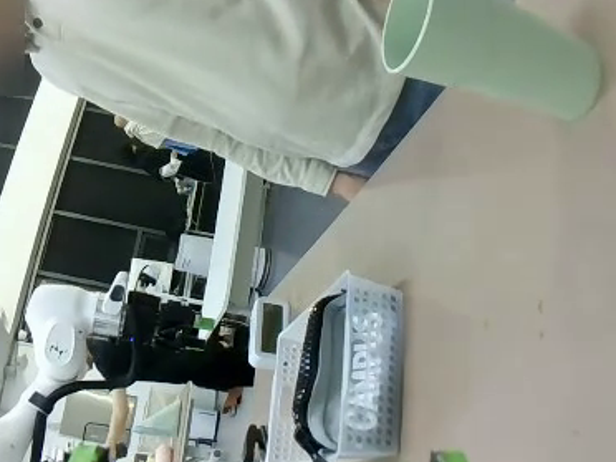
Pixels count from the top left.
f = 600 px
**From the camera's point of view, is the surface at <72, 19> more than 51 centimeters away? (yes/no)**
yes

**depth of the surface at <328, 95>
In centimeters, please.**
about 79 centimeters

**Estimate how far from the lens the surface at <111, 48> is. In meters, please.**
about 0.73 meters

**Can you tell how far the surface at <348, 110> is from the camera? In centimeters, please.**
about 81 centimeters

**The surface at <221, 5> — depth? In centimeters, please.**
about 71 centimeters

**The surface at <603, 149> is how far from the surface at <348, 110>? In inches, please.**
about 18 inches

